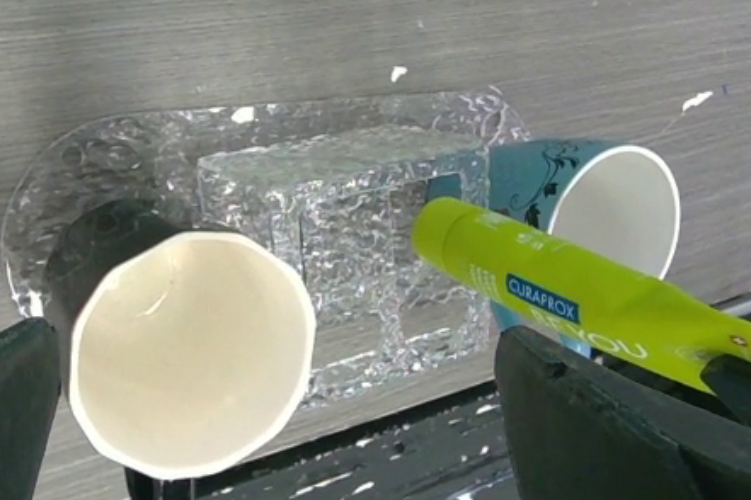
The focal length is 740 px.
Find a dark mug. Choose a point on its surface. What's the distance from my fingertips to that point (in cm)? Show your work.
Where the fingertips would meet: pixel (275, 338), depth ≈ 14.9 cm
Dark mug: pixel (179, 308), depth ≈ 25.5 cm
Ahead = object depth − fingertip depth = 25.5 − 14.9 = 10.6 cm
Right of the fingertips ≈ -3.5 cm
Down from the fingertips ≈ 0.3 cm
Distance = √(ahead² + right² + down²) = √(10.6² + (-3.5)² + 0.3²) = 11.2 cm
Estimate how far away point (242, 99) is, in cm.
34.6
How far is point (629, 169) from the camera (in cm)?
32.9
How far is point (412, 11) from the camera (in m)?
0.37
